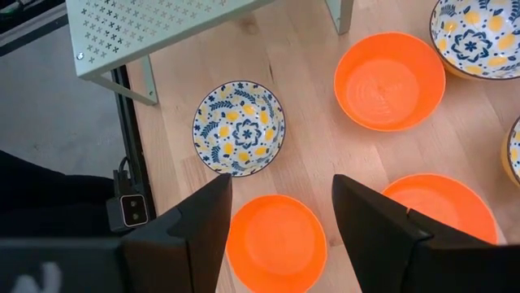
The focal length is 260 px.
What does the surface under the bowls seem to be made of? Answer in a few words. Light-coloured wood
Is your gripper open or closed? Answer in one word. Open
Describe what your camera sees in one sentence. Seen from above, plain orange bowls and floral-patterned bowls sit on a light wooden surface near a pale perforated rack, with dark gripper fingers at the bottom.
Is it a move to the right to line the TCP up with the floral bowl seen at (240, 128)? Write 1 for yes and 0 for no. 0
